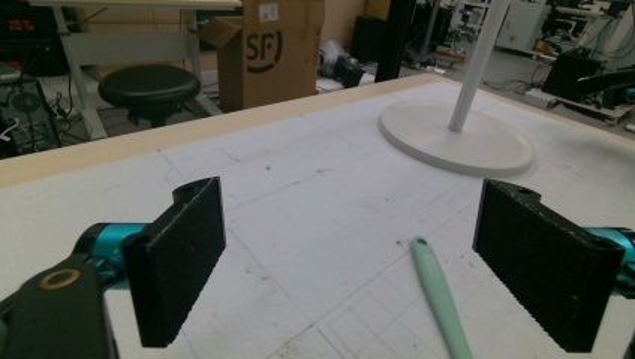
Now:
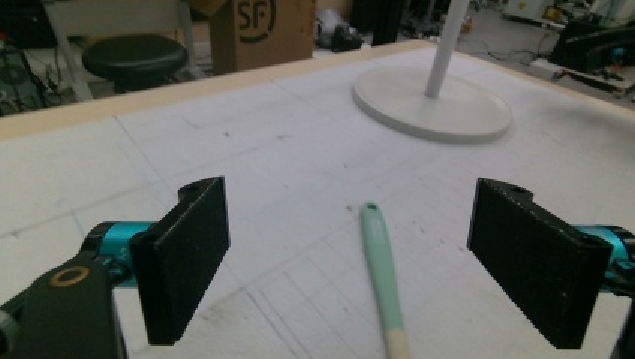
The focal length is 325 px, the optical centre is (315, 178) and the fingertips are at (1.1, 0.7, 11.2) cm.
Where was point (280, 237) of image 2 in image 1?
[339, 272]
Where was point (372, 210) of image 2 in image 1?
[421, 244]
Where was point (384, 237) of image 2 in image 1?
[439, 271]
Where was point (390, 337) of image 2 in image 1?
out of view
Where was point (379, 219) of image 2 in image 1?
[431, 253]
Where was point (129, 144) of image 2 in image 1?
[177, 178]
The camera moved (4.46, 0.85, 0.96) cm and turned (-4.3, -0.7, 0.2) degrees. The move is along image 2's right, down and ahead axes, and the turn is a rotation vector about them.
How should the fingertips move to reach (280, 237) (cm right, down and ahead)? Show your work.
Same point in image 1: (339, 272)
Lens distortion: small
Without the rotation = (339, 272) rotated by (4.3, 0.7, -0.2) degrees = (343, 246)
Shift in x = 343 - 280 = 63 px
Pixels from centre = 343 - 315 = 28 px
Depth = (focal length * move right - pixels from centre * move ahead) / shift = (325 * 4.46 - 28 * 0.96) / 63 = (1449.5 - 26.88) / 63 = 1422.62 / 63 = 22.6 cm
Right of the camera = (x - centre x) * depth / focal length = (280 - 315) * 22.6 / 325 = -2.4 cm
Down from the camera = (y - centre y) * depth / focal length = (237 - 178) * 22.6 / 325 = 4.1 cm
From the fingertips = (right, down, depth) - fingertips = (-2.4, 4.1, 22.6) - (1.1, 0.7, 11.2) = (-3.5, 3.4, 11.4) cm
Between the fingers? no
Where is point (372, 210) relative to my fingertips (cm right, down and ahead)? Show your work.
Same point in image 1: (421, 244)
Lens distortion: small
Without the rotation = (421, 244) rotated by (4.3, 0.7, -0.2) degrees = (424, 219)
Shift in x = 424 - 372 = 52 px
Pixels from centre = 424 - 315 = 109 px
Depth = (focal length * move right - pixels from centre * move ahead) / shift = (325 * 4.46 - 109 * 0.96) / 52 = (1449.5 - 104.64) / 52 = 1344.86 / 52 = 25.9 cm
Right of the camera = (x - centre x) * depth / focal length = (372 - 315) * 25.9 / 325 = 4.5 cm
Down from the camera = (y - centre y) * depth / focal length = (210 - 178) * 25.9 / 325 = 2.6 cm
From the fingertips = (right, down, depth) - fingertips = (4.5, 2.6, 25.9) - (1.1, 0.7, 11.2) = (3.4, 1.9, 14.7) cm
Between the fingers? no
